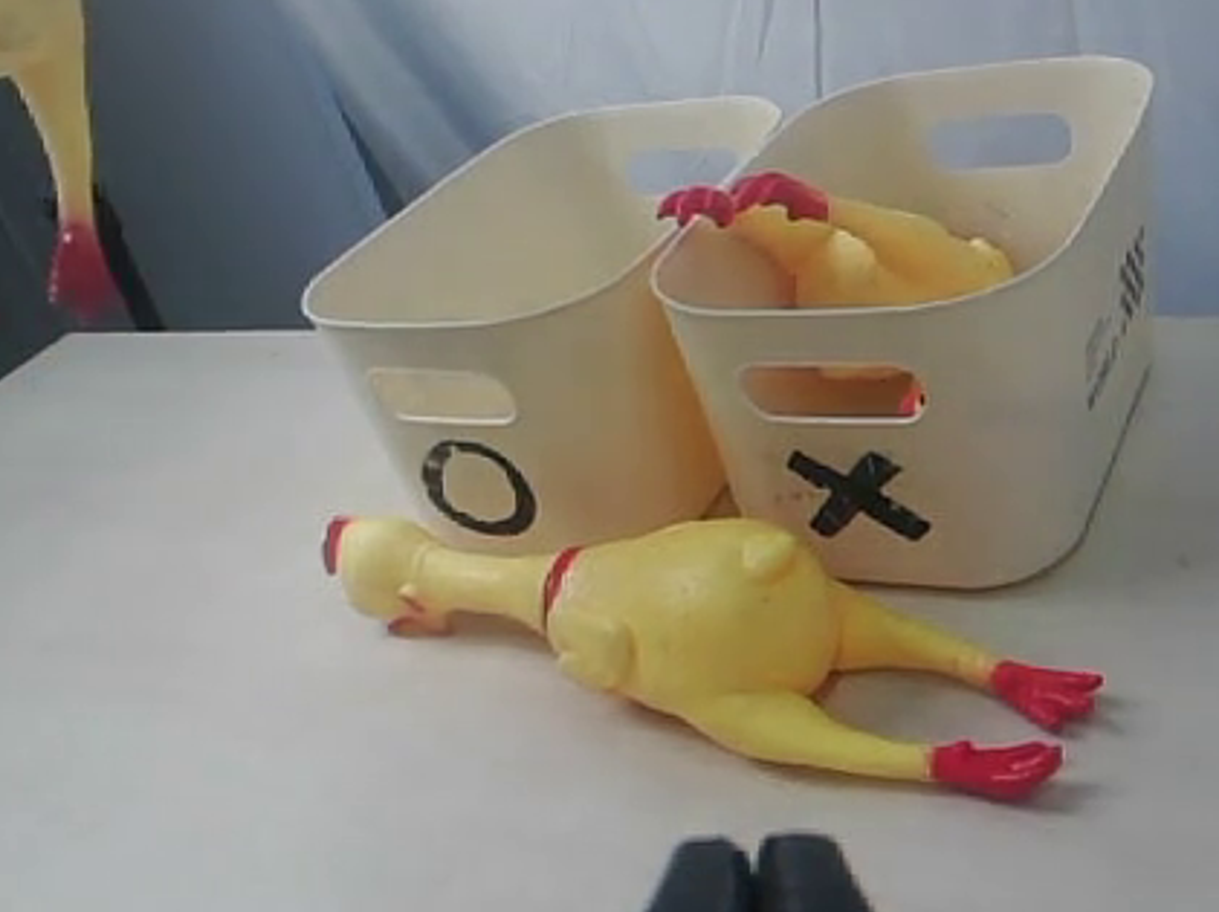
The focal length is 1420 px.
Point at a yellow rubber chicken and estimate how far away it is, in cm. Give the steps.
Location: (716, 621)
Edges: (676, 716), (745, 519)
Apparent size = sqrt((745 - 676)^2 + (716 - 519)^2) = 209 px
Physical size: about 8.2 cm
Depth = focal length * physical size / apparent size = 1420 * 8.2 / 209 = 55.7 cm
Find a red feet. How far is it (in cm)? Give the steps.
Location: (1011, 771)
Edges: (930, 771), (1055, 771)
Apparent size = 1055 - 930 = 125 px
Physical size: about 4.4 cm
Depth = focal length * physical size / apparent size = 1420 * 4.4 / 125 = 50.0 cm
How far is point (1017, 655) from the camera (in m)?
0.569
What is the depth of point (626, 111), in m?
0.797
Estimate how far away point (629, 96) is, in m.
0.999
